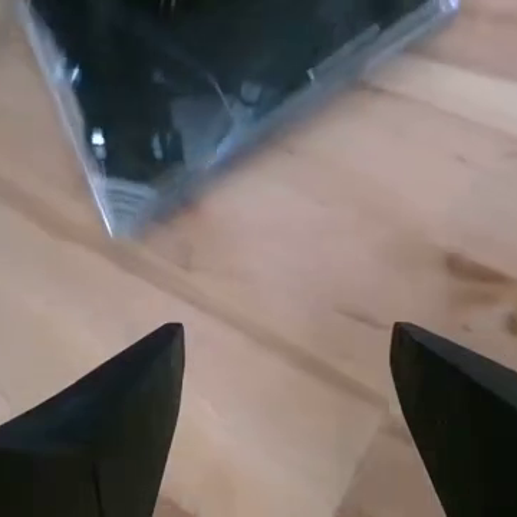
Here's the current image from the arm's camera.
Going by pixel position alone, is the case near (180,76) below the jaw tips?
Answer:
No.
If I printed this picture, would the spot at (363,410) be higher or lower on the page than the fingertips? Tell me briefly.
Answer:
In the picture, the spot at (363,410) appears lower than the fingertips.
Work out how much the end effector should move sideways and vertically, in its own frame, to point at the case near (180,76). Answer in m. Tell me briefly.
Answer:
Shift 0.034m to the left and 0.058m up.
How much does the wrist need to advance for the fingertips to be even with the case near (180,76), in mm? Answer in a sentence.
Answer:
Only counting the approach direction, the case near (180,76) is forward of the fingertip plane by 73mm.
